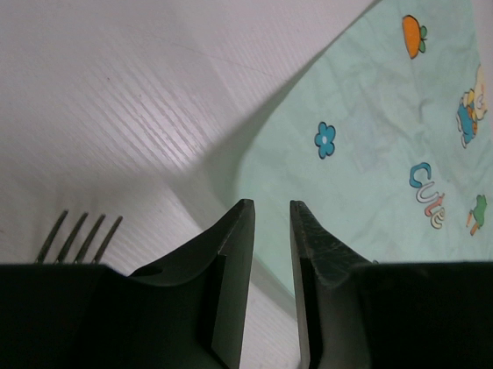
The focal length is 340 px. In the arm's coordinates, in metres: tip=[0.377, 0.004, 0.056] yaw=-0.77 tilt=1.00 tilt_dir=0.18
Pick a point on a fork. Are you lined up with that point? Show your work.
Fork: at (86, 244)
Where the gripper would land if lowered vertically: (213, 190)
Gap right in the image ≈ -0.062 m
Gap up in the image ≈ -0.015 m
Image right, in the arm's axes = (cos(yaw), sin(yaw)) = (cos(-0.77), sin(-0.77)) = (0.718, -0.696)
Image up, in the arm's axes = (-sin(yaw), cos(yaw)) = (0.696, 0.718)
Move = gap right × image right + gap up × image up = -0.062 × (0.718, -0.696) + (-0.015) × (0.696, 0.718) = (-0.055, 0.032) m
Goal = tip + move = (0.377, 0.004) + (-0.055, 0.032) = (0.322, 0.036) m
Distance to move = √((-0.055)² + 0.032²) = 0.064 m
Lined up (within 0.02 m)? 0.064 ≥ 0.02, so no
